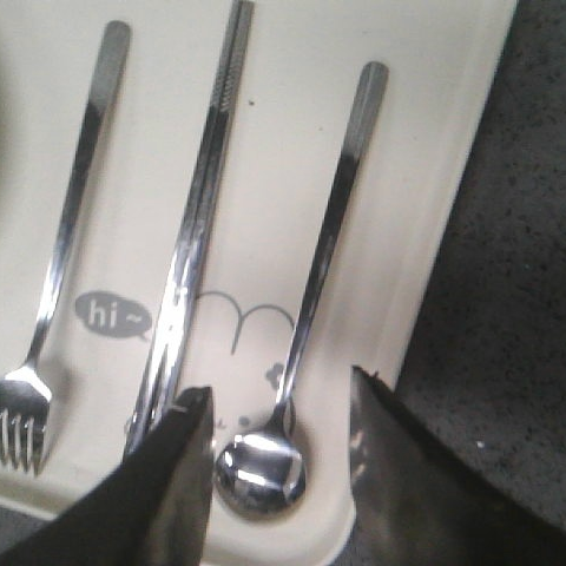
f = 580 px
On which side, left or right, of the fingers is the fork at (21, 397)?
=> Left
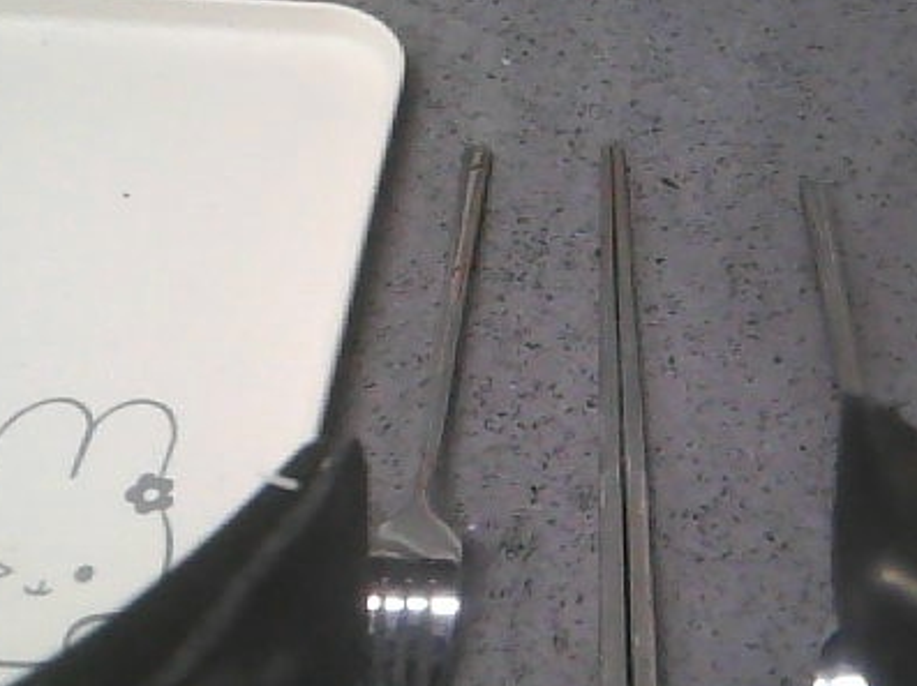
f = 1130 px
On which side, left or right, of the fingers is the fork at (412, 599)?
=> Left
